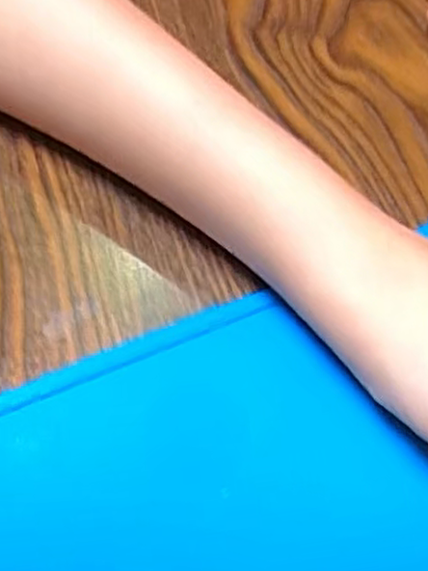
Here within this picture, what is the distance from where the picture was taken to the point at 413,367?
156mm

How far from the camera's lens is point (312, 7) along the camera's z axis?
27.2cm

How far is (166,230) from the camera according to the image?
0.758ft

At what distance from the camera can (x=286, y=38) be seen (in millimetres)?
265

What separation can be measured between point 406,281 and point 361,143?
0.095 meters

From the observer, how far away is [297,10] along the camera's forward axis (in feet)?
0.890

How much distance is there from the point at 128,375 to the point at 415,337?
0.090 metres

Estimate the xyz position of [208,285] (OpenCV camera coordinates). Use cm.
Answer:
(-0.1, 0.1, 22.0)

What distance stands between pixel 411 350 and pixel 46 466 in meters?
0.112

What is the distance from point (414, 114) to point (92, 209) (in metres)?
0.117

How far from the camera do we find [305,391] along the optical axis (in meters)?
0.202

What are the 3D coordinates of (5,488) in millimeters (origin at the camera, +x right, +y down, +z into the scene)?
(-61, 60, 198)

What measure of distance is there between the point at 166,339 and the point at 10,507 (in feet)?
0.219

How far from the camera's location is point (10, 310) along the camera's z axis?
0.221m

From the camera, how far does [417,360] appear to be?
0.155m

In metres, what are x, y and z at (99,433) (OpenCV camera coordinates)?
(-0.034, 0.045, 0.204)

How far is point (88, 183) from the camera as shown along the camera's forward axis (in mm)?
245

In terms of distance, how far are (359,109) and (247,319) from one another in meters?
0.092
